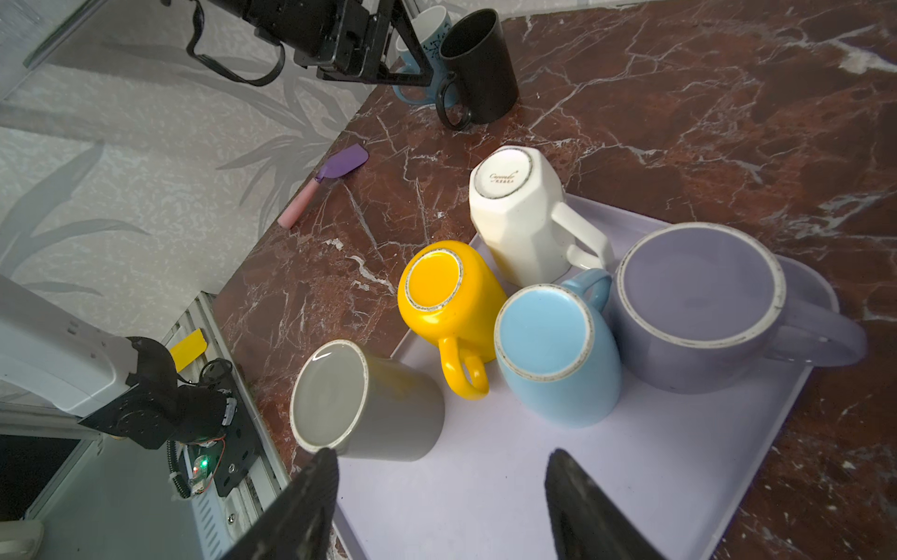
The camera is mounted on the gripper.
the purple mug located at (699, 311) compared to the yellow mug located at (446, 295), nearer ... The purple mug.
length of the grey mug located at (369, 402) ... 5.3 in.
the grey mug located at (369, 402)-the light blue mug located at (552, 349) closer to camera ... The light blue mug.
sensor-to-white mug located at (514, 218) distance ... 9.3 in.
